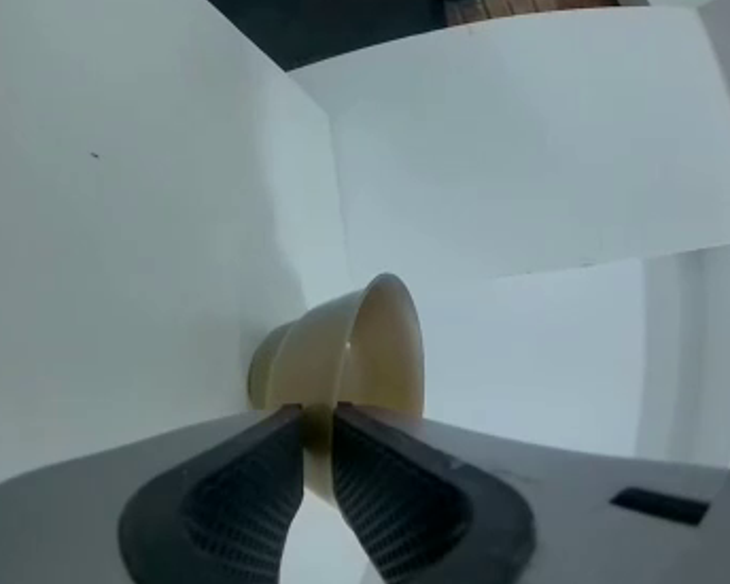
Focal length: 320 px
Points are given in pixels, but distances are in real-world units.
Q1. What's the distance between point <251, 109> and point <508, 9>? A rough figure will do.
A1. 711 mm

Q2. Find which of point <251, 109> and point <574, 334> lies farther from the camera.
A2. Point <574, 334>

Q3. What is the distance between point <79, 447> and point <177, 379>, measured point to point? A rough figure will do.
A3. 67 mm

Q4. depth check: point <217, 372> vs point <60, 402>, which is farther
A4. Point <217, 372>

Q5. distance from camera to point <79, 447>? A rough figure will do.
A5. 103 mm

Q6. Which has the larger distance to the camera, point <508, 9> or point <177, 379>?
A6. Point <508, 9>

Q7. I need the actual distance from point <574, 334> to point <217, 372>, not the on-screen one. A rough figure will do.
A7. 481 mm

